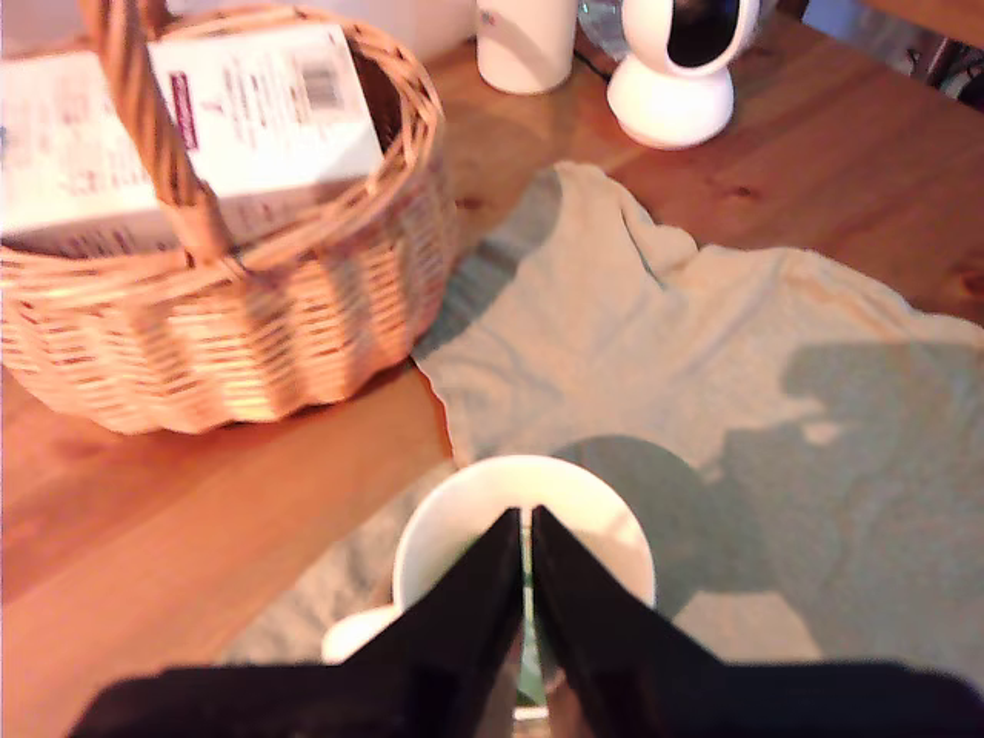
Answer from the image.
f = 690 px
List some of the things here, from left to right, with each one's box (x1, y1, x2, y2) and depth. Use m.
- wicker basket: [2, 0, 458, 434], 0.264 m
- white cardboard box: [2, 25, 381, 257], 0.284 m
- white cup: [323, 455, 655, 695], 0.236 m
- beige cloth: [415, 165, 984, 684], 0.328 m
- white cup: [477, 0, 578, 94], 0.476 m
- white security camera: [607, 0, 760, 149], 0.438 m

